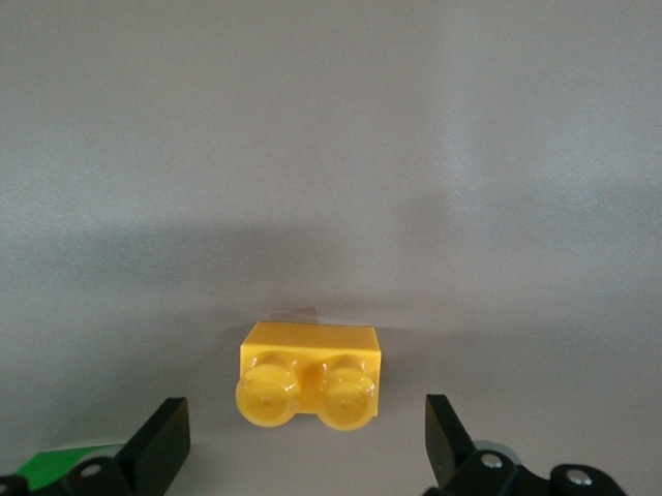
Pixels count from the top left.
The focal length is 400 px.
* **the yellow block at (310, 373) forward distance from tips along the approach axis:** 0.6in
